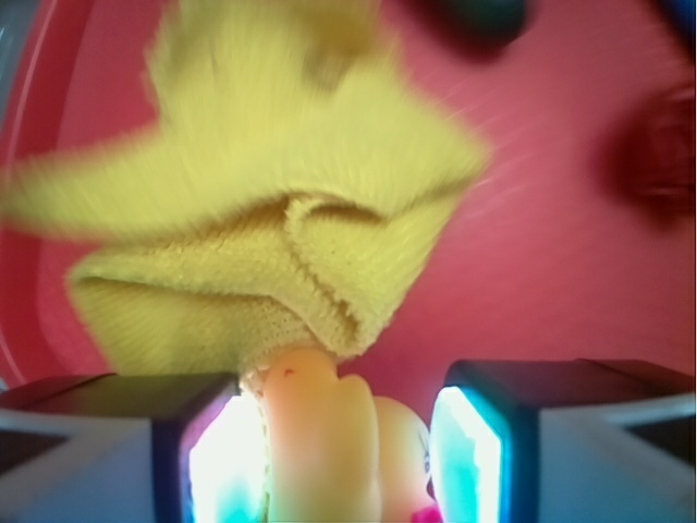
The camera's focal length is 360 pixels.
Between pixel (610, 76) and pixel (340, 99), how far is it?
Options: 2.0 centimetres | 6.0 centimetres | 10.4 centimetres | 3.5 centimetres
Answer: 10.4 centimetres
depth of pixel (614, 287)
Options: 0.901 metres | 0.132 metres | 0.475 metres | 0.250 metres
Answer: 0.132 metres
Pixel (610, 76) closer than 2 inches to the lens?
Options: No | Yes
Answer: No
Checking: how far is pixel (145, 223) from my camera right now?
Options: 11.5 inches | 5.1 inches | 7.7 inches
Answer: 5.1 inches
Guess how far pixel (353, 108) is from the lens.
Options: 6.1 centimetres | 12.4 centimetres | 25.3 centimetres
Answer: 12.4 centimetres
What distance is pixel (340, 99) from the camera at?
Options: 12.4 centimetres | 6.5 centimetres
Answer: 12.4 centimetres
